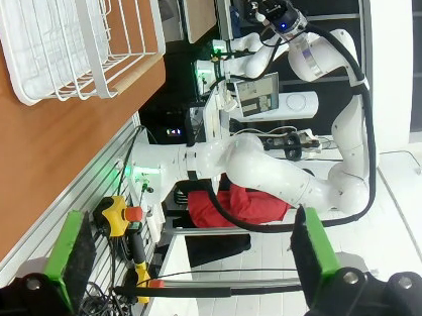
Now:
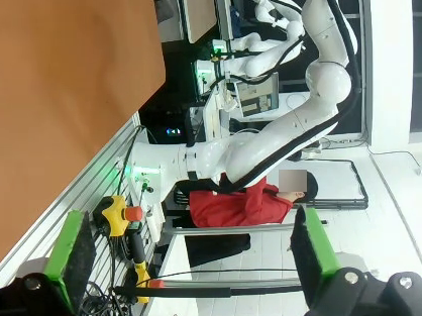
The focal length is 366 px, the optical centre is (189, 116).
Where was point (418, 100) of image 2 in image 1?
[418, 100]
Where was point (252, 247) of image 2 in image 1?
[253, 247]
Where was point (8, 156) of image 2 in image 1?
[8, 157]
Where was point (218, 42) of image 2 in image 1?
[218, 43]
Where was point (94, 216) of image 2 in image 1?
[94, 216]
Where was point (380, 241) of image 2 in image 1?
[380, 241]
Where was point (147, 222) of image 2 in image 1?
[148, 222]
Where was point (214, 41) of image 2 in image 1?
[214, 42]
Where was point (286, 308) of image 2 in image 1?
[286, 308]
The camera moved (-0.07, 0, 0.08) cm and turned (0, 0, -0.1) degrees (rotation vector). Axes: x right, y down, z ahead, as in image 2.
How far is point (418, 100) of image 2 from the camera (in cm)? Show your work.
Match in image 1: (418, 100)
Lens distortion: too large to triangulate
Depth by eye ≈ 363.8 cm
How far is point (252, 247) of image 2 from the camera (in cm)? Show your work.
Match in image 1: (253, 247)
Lens distortion: too large to triangulate
Depth by eye ≈ 284.5 cm
